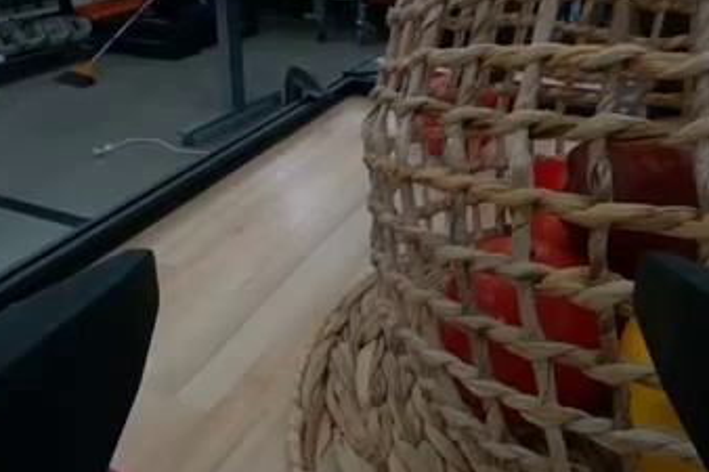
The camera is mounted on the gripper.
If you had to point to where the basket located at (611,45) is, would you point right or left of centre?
right

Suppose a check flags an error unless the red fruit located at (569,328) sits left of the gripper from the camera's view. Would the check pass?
no

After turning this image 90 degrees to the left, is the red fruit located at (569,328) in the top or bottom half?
top

